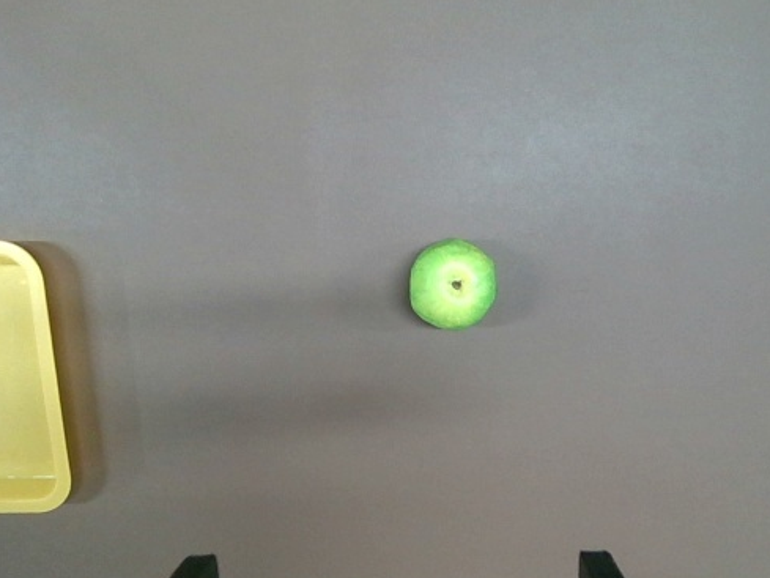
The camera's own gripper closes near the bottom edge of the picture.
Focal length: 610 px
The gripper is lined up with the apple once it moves 2.5 centimetres right and 6.8 centimetres up.
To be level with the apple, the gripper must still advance 35.4 centimetres.
